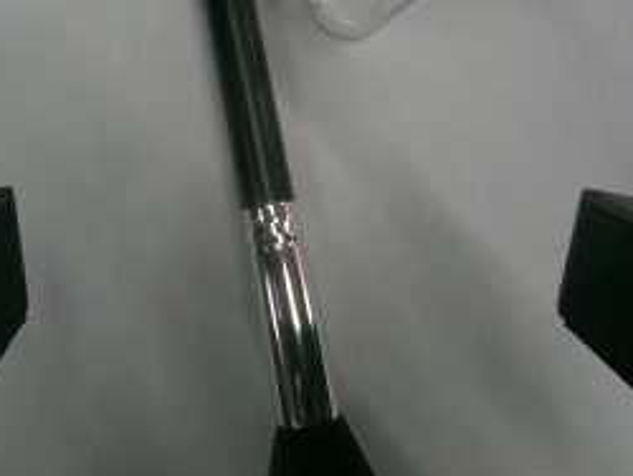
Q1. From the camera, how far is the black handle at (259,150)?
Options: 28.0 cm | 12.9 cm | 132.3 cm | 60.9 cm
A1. 12.9 cm

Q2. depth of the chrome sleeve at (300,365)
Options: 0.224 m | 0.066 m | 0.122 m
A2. 0.122 m

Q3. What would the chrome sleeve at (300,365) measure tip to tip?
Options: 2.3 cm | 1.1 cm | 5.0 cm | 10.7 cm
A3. 5.0 cm

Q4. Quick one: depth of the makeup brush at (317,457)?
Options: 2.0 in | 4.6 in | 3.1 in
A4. 4.6 in

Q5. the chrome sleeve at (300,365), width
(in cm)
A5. 1.1 cm.

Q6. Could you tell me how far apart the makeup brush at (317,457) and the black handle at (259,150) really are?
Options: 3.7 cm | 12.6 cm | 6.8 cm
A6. 6.8 cm

